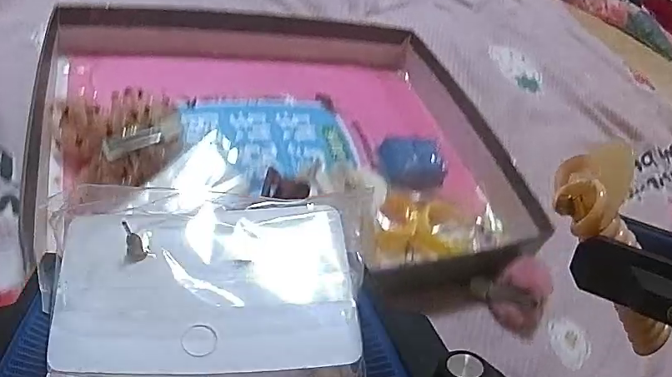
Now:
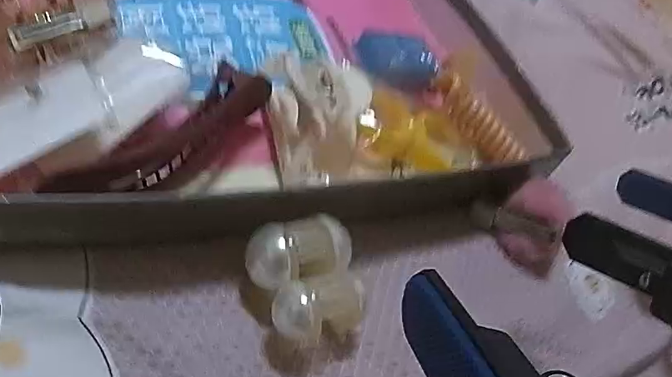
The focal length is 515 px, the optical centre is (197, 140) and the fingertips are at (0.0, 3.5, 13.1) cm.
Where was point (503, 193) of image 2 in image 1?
[496, 270]
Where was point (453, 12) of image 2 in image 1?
[460, 113]
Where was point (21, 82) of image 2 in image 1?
[114, 187]
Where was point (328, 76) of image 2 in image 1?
[351, 180]
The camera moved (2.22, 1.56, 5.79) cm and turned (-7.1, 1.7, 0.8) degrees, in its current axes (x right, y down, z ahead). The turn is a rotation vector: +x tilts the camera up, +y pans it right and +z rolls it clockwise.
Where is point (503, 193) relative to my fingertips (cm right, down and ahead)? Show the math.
In image 1: (496, 270)
Lens distortion: too large to triangulate
Depth by eye ≈ 20.9 cm
Right of the camera ≈ 14.2 cm
Down from the camera ≈ 2.5 cm
Offset = (right, down, depth) - fingertips = (14.2, 2.5, 20.9) - (0.0, 3.5, 13.1) = (14.2, -1.0, 7.8) cm
Between the fingers? no
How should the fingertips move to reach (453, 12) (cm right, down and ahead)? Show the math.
In image 1: (460, 113)
Lens distortion: too large to triangulate
Depth by eye ≈ 30.1 cm
Right of the camera ≈ 16.8 cm
Down from the camera ≈ -8.4 cm
Offset = (right, down, depth) - fingertips = (16.8, -8.4, 30.1) - (0.0, 3.5, 13.1) = (16.8, -11.9, 17.0) cm
Between the fingers? no
